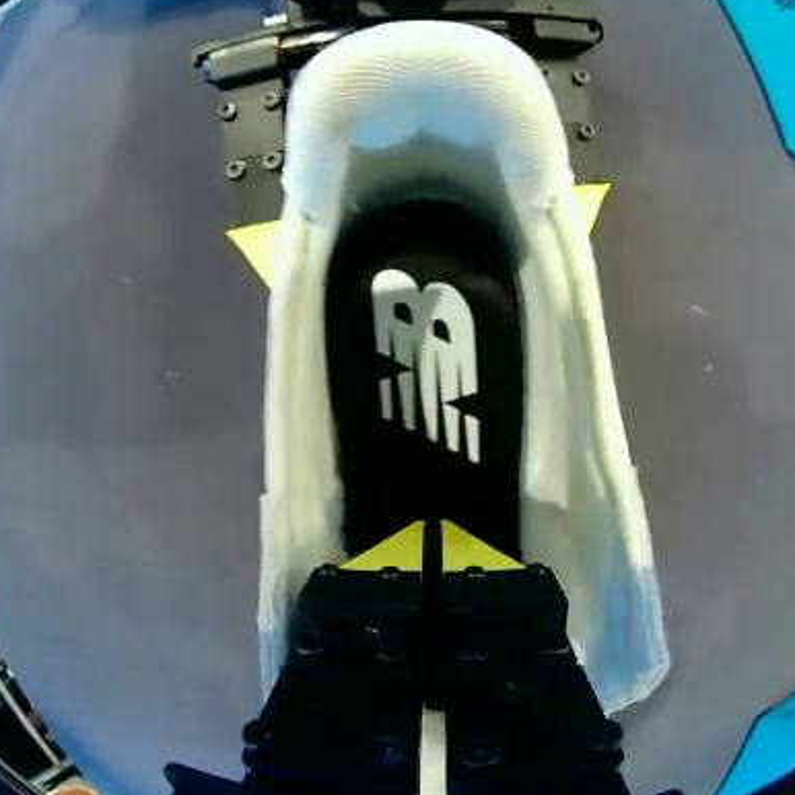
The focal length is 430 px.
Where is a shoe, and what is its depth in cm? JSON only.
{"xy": [439, 384], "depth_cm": 13.0}
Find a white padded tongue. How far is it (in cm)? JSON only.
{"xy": [394, 85], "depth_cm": 5.4}
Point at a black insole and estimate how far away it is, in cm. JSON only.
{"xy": [421, 305], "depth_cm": 12.8}
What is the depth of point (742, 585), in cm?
17.6
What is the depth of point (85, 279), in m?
0.164
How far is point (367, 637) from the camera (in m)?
0.069
